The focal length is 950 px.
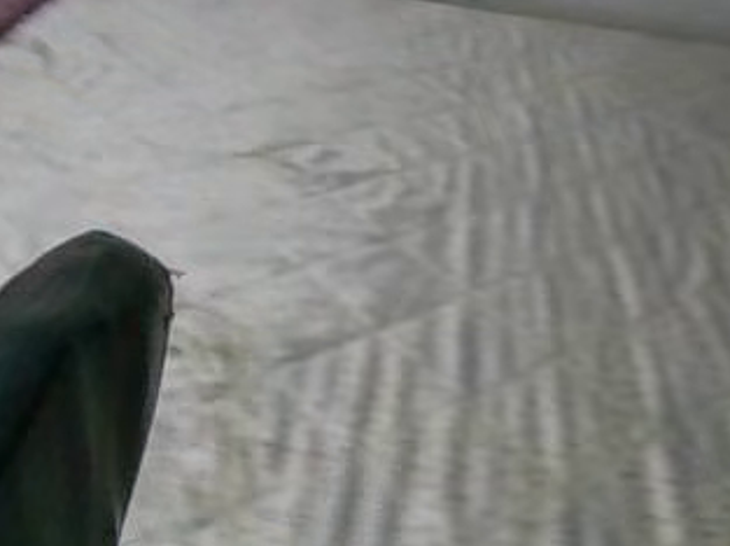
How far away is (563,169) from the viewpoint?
0.990 metres

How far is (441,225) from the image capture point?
872 mm

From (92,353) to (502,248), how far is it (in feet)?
2.570

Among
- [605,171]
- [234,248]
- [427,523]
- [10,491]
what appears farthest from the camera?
[605,171]

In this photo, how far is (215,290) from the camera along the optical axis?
75.9 centimetres

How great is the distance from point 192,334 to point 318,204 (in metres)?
0.220

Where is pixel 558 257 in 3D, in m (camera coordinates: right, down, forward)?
(0.174, -0.014, 0.848)

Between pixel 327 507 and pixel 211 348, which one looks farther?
pixel 211 348

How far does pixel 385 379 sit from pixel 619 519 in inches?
7.41

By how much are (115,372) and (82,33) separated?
1.154 meters

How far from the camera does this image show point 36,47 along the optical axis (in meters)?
1.109

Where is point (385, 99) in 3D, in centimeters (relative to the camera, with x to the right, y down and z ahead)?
(2.4, -20.0, 108.7)

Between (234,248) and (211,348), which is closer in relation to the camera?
(211,348)

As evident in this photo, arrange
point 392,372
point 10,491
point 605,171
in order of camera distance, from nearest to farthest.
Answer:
point 10,491 → point 392,372 → point 605,171

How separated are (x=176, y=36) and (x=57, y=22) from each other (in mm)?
149

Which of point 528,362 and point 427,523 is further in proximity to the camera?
point 528,362

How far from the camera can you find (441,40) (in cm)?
126.1

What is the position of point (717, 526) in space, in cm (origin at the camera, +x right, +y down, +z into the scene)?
(22.7, 16.3, 60.8)

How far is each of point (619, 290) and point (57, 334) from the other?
78.0cm

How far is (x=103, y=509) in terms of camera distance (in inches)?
3.39

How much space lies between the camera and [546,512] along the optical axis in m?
0.602

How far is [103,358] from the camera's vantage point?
0.270 ft

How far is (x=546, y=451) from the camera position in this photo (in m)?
0.647
